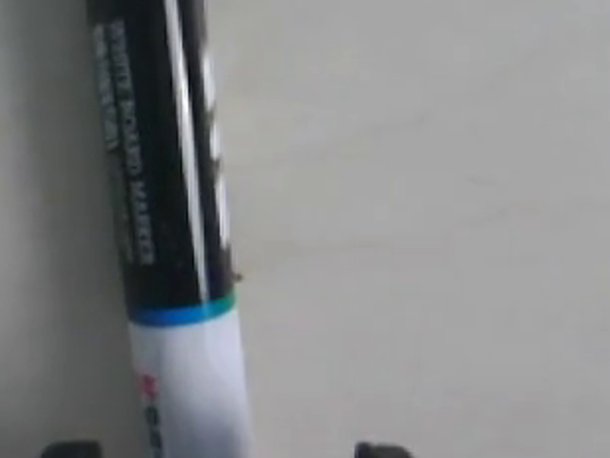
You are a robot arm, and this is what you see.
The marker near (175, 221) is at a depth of 113 mm.
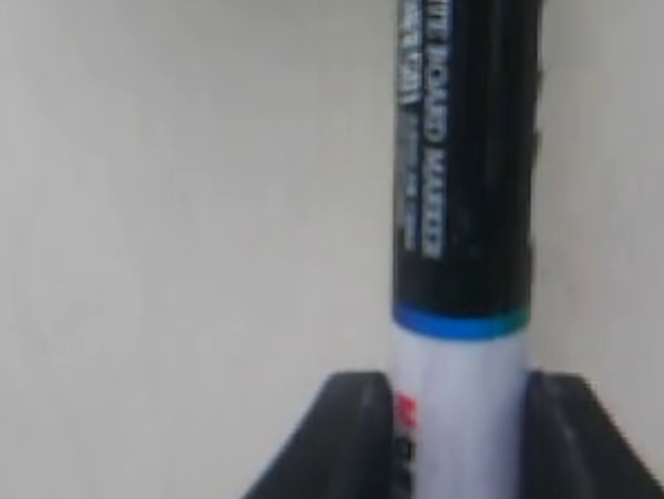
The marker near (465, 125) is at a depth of 96 mm.
